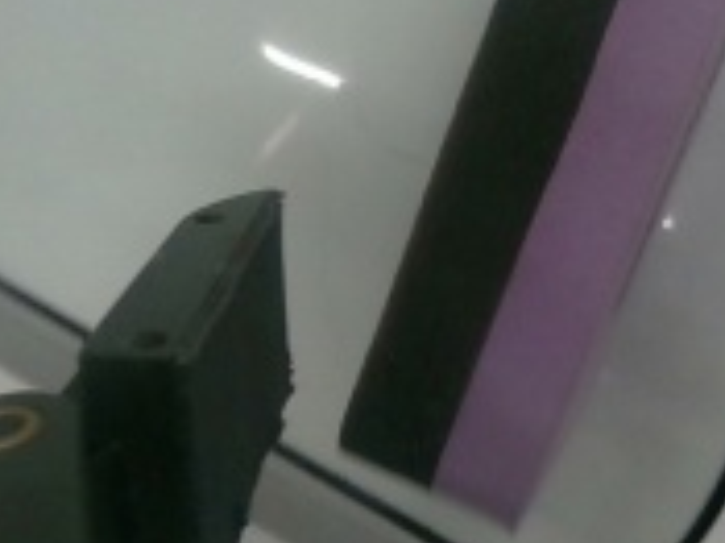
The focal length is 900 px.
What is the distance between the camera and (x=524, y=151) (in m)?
0.116

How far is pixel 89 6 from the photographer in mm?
193

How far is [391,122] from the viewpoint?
17.0cm

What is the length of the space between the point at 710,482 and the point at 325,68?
4.12 inches

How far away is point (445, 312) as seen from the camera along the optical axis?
12.2 cm

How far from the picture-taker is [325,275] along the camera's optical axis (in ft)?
0.584

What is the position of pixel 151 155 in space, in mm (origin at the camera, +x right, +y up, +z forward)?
(-43, 24, 190)

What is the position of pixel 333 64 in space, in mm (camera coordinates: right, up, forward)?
(-5, 40, 174)

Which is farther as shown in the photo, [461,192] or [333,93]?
[333,93]

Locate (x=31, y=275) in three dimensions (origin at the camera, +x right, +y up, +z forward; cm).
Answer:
(-7.2, 0.0, 20.6)

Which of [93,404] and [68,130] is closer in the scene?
[93,404]

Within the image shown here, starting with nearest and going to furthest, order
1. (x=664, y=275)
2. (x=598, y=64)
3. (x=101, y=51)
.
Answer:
(x=598, y=64) → (x=664, y=275) → (x=101, y=51)

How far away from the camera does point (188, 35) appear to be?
0.185m

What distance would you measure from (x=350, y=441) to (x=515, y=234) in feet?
0.125

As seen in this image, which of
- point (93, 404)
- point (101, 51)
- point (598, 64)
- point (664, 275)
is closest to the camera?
point (93, 404)

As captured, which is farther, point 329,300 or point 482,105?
point 329,300

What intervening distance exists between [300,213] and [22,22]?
0.078 metres

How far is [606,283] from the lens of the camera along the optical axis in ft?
0.379

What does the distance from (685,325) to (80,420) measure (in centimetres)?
11.4

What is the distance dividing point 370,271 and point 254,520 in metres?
0.068

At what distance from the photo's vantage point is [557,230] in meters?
0.116

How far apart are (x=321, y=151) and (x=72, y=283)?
0.215 feet

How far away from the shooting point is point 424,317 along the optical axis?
0.123m
